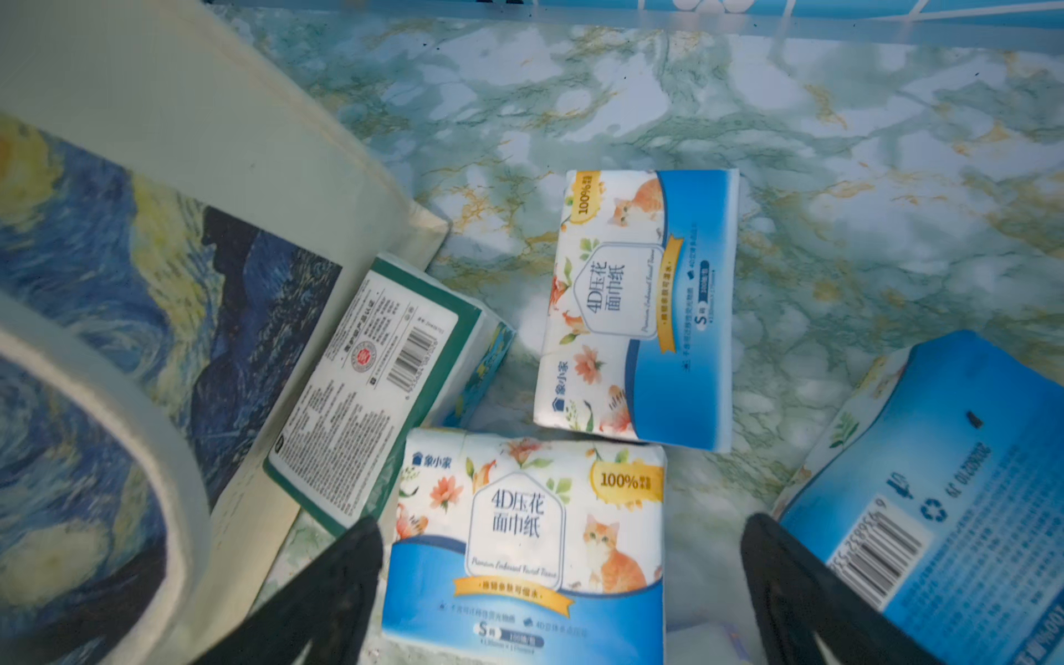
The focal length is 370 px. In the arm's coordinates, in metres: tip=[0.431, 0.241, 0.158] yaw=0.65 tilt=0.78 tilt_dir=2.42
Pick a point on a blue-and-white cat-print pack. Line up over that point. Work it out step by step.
Blue-and-white cat-print pack: at (530, 542)
Spot straight below the gripper: (586, 498)
Error right in the image ≈ -0.026 m
Error up in the image ≈ -0.017 m
Image right, in the arm's axes = (cos(yaw), sin(yaw)) = (cos(0.65), sin(0.65)) = (0.796, 0.605)
Image up, in the arm's axes = (-sin(yaw), cos(yaw)) = (-0.605, 0.796)
Move = error right · image right + error up · image up = -0.026 · (0.796, 0.605) + (-0.017) · (-0.605, 0.796) = (-0.010, -0.029) m
Target = tip + move = (0.431, 0.241) + (-0.010, -0.029) = (0.421, 0.212) m
Length of the move = √((-0.010)² + (-0.029)²) = 0.031 m
Lined up already (within 0.02 m)? 0.031 ≥ 0.02, so no
